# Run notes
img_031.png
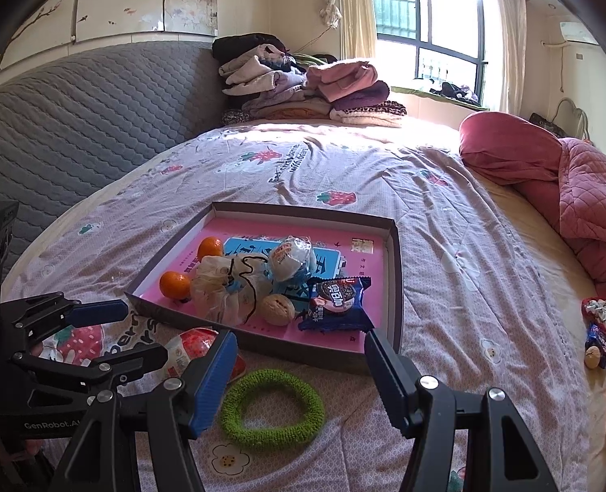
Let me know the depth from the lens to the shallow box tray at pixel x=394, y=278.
approx. 10.7 in
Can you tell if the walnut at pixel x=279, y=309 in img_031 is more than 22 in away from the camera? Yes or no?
no
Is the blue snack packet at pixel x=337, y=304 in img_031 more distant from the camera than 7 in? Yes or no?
yes
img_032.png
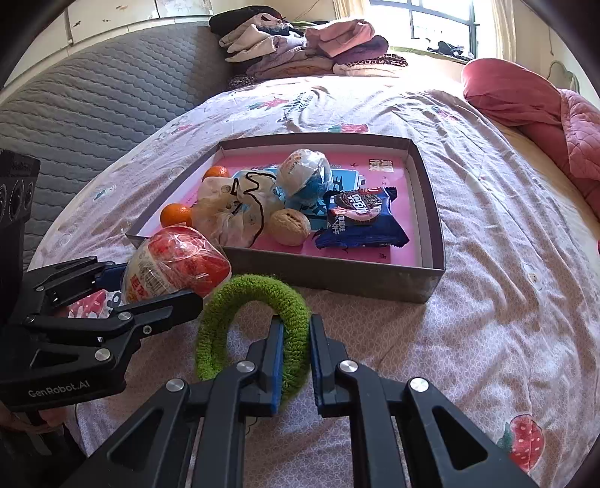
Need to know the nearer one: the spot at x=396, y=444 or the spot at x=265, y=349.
the spot at x=396, y=444
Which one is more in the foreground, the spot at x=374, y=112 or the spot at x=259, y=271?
the spot at x=259, y=271
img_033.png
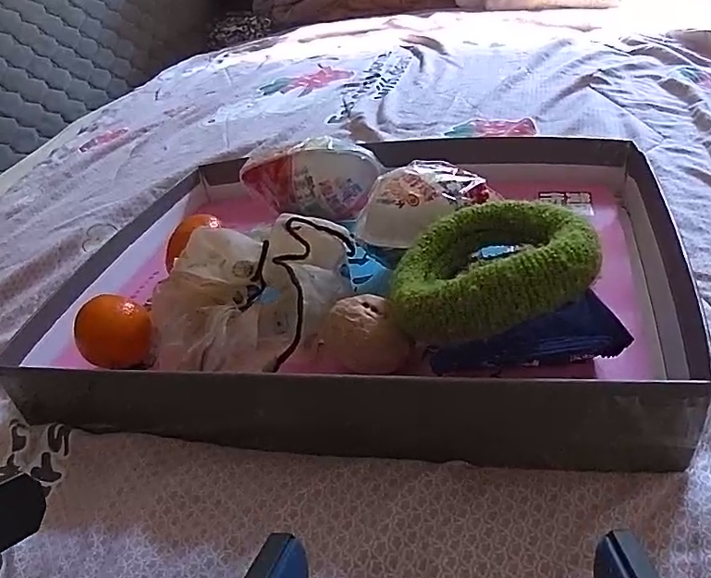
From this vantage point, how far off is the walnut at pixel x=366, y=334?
approx. 7.8 in
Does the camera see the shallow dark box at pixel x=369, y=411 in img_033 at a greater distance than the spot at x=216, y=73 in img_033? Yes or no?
no
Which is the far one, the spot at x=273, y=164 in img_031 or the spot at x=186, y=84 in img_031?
the spot at x=186, y=84 in img_031
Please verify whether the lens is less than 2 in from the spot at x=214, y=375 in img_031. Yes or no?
no
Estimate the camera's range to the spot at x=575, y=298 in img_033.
approx. 6.7 in
